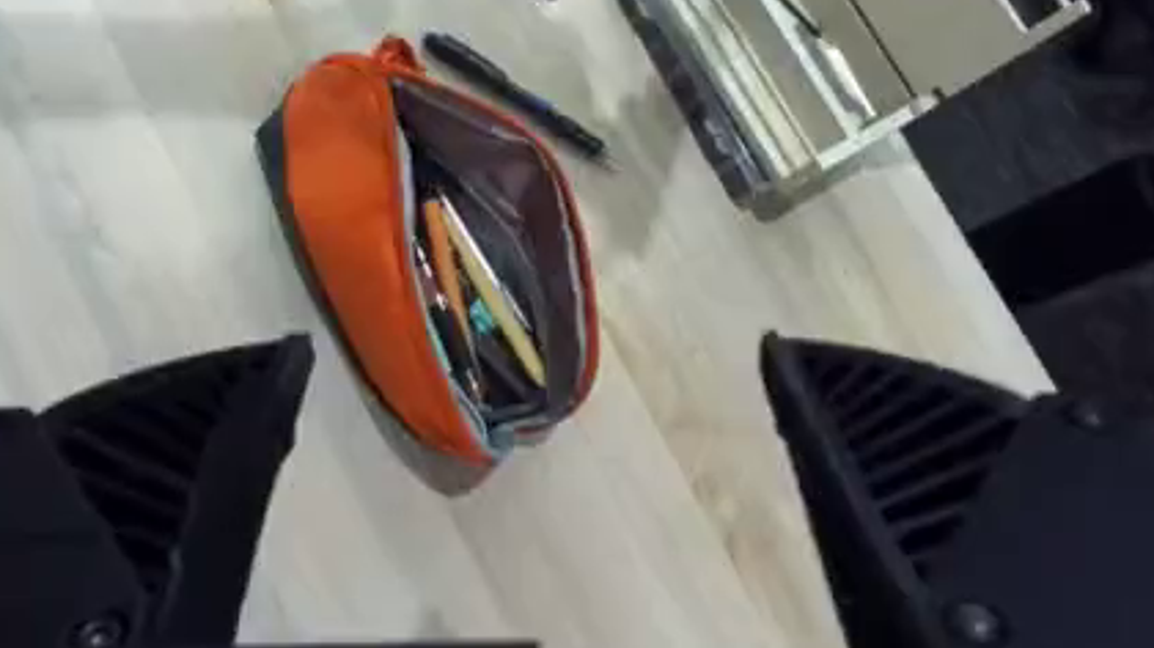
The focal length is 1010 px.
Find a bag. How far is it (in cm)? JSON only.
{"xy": [424, 201], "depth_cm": 53.0}
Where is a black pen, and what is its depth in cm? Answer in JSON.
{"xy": [449, 48], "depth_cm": 60.4}
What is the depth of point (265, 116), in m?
0.554
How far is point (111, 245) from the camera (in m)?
0.499
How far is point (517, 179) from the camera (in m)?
0.486
